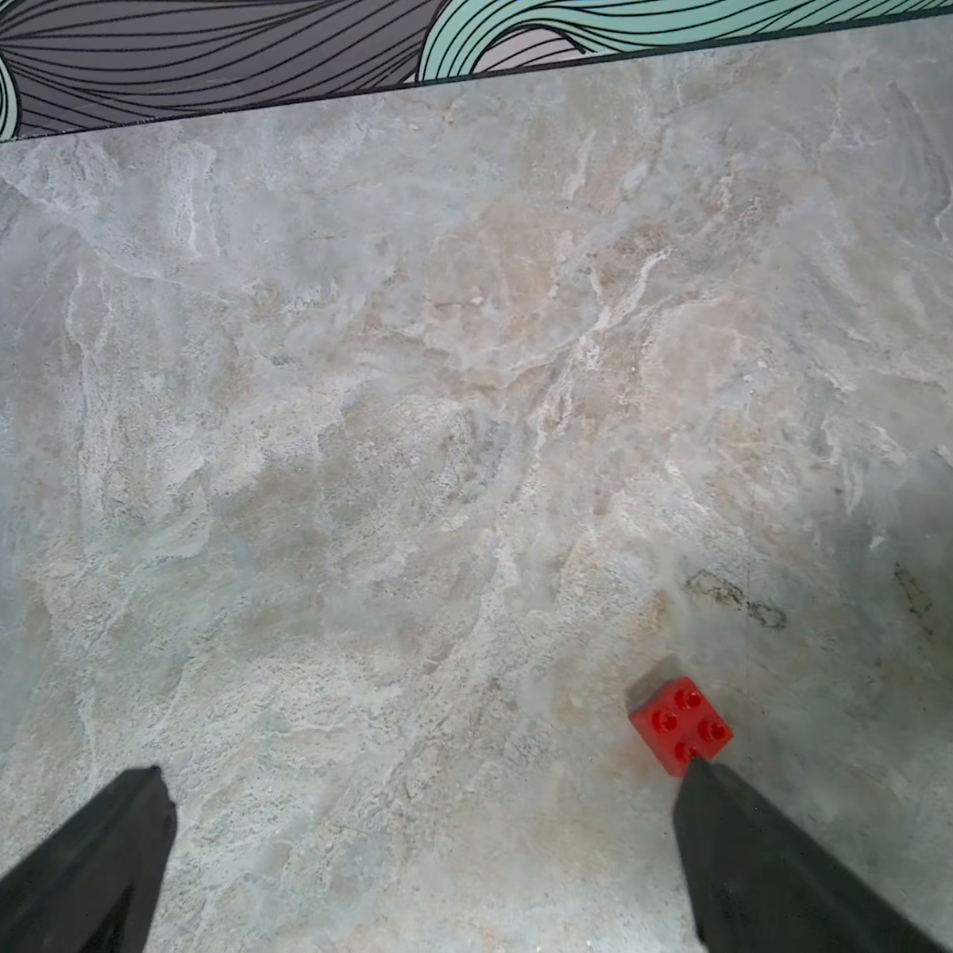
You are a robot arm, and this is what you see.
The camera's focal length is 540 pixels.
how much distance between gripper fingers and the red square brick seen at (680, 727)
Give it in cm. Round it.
22cm

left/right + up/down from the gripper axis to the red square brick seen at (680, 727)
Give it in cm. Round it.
13cm right / 13cm down

